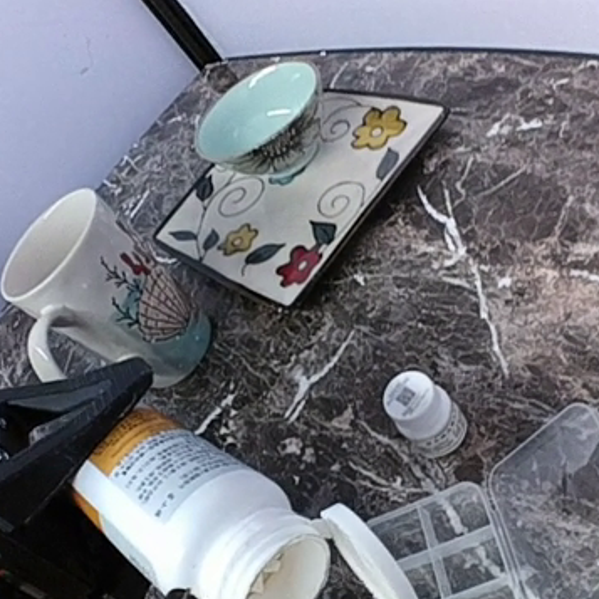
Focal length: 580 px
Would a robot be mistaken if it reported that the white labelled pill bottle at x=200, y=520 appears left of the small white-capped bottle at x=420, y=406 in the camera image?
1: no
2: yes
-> 1
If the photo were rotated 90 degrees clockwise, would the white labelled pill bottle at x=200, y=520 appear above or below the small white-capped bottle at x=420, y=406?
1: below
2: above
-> 2
